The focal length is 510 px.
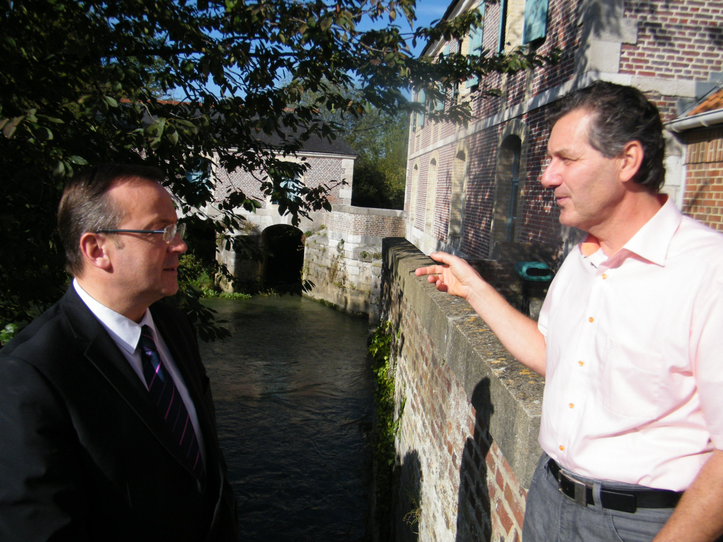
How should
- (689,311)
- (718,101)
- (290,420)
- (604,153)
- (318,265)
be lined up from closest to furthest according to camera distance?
(689,311), (604,153), (718,101), (290,420), (318,265)

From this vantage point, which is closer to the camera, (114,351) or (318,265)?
(114,351)

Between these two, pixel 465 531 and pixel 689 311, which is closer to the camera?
pixel 689 311

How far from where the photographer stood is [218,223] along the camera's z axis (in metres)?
4.04

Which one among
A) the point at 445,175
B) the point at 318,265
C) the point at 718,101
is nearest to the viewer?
the point at 718,101

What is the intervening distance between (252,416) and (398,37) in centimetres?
781

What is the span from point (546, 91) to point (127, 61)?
6.27 metres

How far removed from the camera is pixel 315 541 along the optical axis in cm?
625

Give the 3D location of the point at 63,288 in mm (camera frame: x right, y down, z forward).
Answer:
(-2319, 138, 3961)

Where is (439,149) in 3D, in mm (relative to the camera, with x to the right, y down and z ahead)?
(2288, -3575, 14953)

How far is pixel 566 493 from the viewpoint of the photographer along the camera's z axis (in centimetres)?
138

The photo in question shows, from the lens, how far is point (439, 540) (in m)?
2.88

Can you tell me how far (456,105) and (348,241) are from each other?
31.9ft

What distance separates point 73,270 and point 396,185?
93.8 feet

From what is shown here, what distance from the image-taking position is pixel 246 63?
3941 mm

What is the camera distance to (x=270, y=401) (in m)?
10.6

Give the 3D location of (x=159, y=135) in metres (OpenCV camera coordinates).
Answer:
(-1.23, -0.83, 3.11)

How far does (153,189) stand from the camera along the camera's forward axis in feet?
5.40

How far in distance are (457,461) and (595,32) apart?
6212 millimetres

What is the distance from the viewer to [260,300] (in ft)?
64.2

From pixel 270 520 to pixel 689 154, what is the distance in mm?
7088

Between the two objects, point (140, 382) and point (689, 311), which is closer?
point (689, 311)

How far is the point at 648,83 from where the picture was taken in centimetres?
668
